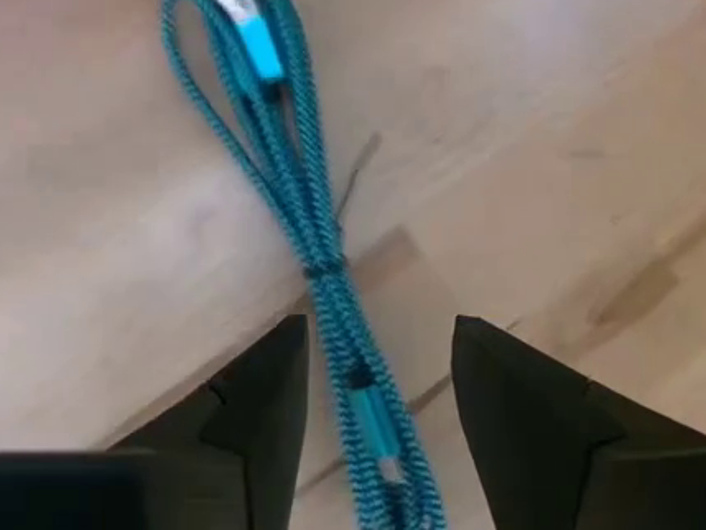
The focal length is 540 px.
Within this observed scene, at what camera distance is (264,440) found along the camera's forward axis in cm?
6.6

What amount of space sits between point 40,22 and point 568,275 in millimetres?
171

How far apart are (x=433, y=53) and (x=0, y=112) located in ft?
0.411

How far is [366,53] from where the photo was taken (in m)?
0.160

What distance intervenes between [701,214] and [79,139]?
193 mm

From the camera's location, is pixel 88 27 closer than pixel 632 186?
Yes

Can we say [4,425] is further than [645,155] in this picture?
No

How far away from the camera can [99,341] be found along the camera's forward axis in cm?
14.4

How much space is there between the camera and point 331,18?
15.9 cm

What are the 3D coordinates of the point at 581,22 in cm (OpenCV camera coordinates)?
(7.4, -7.8, 17.2)

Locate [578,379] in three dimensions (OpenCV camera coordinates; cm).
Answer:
(3.2, 1.6, 7.8)

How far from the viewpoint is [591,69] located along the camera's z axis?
0.172 meters

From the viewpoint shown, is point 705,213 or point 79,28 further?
point 705,213

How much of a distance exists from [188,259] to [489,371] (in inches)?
3.66

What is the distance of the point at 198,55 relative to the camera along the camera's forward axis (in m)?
0.152

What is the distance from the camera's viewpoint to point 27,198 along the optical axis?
5.62 inches

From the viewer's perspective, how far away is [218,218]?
0.495ft
